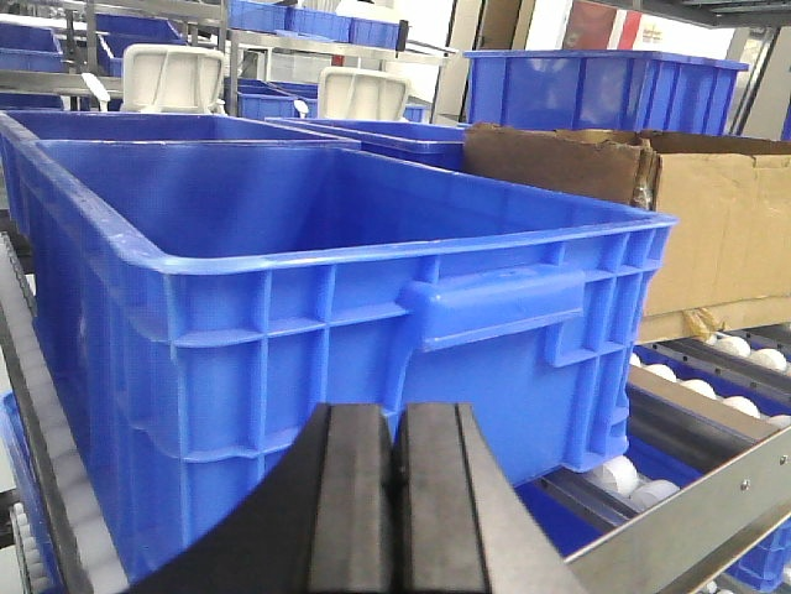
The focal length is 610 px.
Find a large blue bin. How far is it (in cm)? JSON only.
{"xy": [334, 259], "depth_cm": 23.4}
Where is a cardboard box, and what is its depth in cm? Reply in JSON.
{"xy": [692, 212], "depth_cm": 57.0}
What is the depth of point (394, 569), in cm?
7.4
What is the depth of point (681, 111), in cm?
108.6
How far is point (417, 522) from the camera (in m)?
0.078
